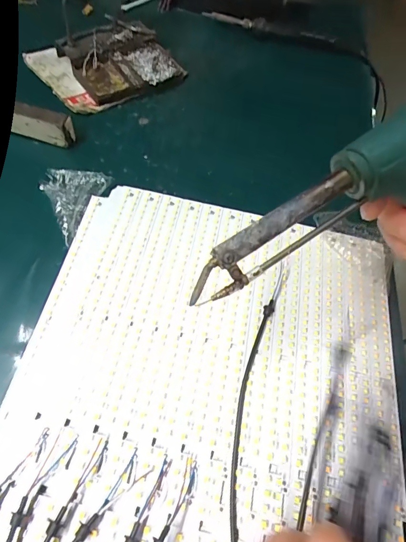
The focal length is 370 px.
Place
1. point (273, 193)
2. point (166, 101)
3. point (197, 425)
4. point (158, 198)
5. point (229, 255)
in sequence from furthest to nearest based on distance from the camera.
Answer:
point (166, 101) → point (273, 193) → point (158, 198) → point (197, 425) → point (229, 255)

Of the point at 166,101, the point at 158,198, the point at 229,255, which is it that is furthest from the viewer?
the point at 166,101

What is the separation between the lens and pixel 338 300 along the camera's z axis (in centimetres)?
29.4

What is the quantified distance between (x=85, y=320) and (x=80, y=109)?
249 millimetres

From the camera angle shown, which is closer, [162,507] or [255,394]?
[162,507]

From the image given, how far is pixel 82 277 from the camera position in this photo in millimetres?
287

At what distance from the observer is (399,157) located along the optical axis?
0.623ft

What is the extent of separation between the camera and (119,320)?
0.865 ft

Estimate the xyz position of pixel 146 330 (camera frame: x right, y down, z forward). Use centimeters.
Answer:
(-4.0, 4.2, 26.3)

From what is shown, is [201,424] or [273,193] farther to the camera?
[273,193]

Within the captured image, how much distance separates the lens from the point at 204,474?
220 millimetres

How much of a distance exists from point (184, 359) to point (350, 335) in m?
0.127

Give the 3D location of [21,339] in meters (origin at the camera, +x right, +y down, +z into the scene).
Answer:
(-0.135, 0.051, 0.277)

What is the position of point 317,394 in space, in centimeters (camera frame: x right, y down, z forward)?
(7.8, 8.3, 25.3)

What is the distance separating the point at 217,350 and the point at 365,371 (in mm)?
107

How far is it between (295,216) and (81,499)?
7.64 inches

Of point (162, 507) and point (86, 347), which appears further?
point (86, 347)

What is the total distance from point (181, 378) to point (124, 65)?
36.8 cm

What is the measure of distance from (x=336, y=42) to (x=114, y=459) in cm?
55.3

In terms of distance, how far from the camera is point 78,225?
1.077ft

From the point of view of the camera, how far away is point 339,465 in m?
0.231

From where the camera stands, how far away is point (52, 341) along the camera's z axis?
0.261 metres

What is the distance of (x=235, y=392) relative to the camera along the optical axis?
247mm
